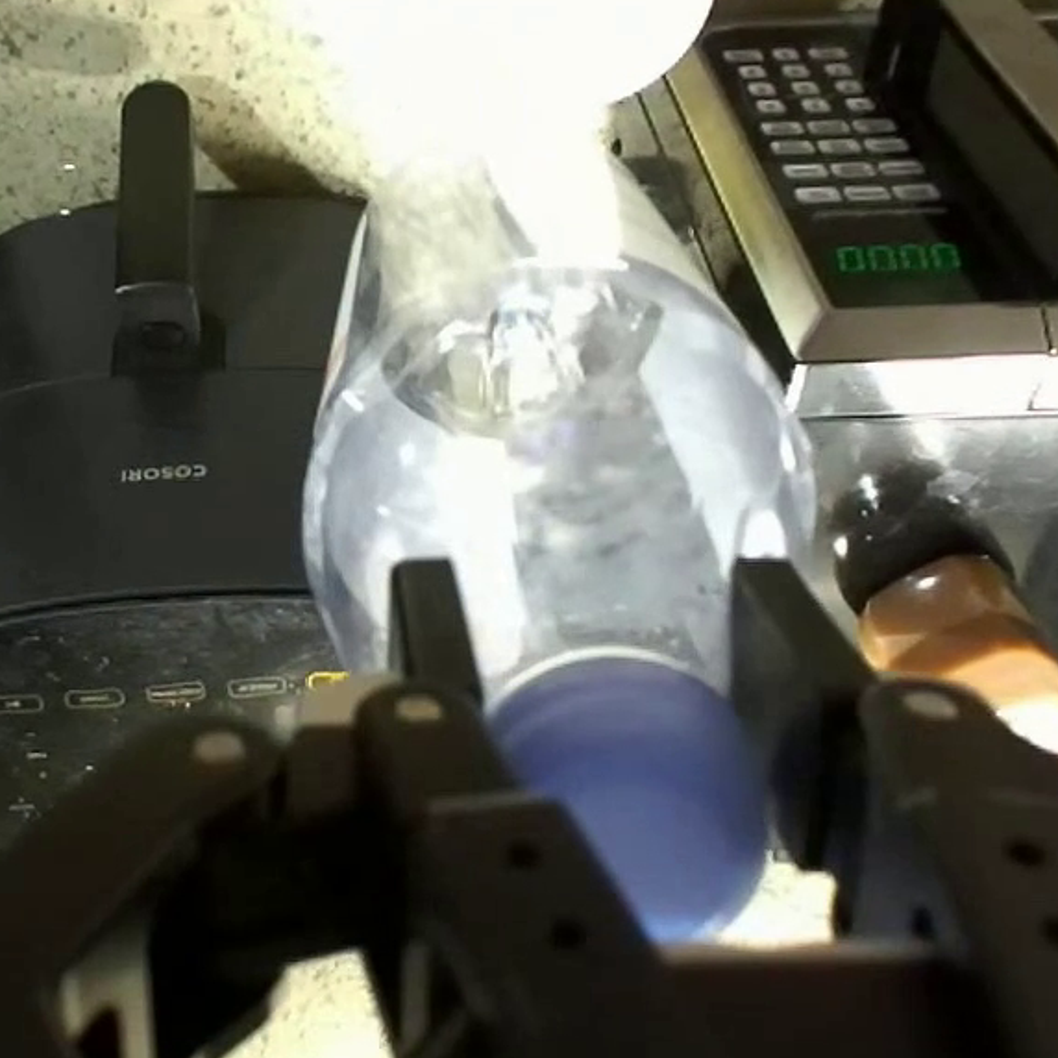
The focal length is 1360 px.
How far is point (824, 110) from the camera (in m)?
0.565
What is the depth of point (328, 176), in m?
0.702
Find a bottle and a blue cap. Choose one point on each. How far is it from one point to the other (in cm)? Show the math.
Bottle: pixel (559, 433), depth ≈ 18.4 cm
Blue cap: pixel (616, 733), depth ≈ 15.0 cm
Offset across the image ≈ 3.6 cm
Depth offset = 18.4 - 15.0 = 3.4 cm
Total distance = √(offset across the image² + depth offset²) = √(3.6² + 3.4²) = 5.0 cm
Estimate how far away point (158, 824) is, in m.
0.108
